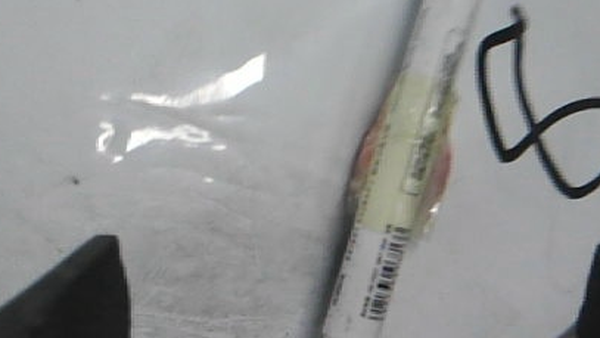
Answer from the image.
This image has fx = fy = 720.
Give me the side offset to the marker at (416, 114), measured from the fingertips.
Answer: 1.7 cm to the right.
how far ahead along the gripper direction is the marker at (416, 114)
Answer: 7.8 cm.
